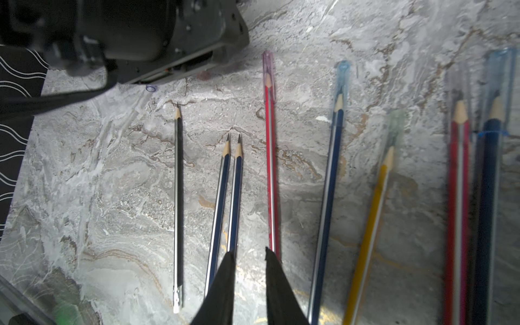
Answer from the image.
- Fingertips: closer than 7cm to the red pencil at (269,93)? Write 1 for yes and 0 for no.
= 0
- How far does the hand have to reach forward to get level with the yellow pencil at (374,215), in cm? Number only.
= 2.6
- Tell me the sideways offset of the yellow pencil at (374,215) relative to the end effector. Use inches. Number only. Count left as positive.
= -3.0
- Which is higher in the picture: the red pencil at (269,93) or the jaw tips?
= the red pencil at (269,93)
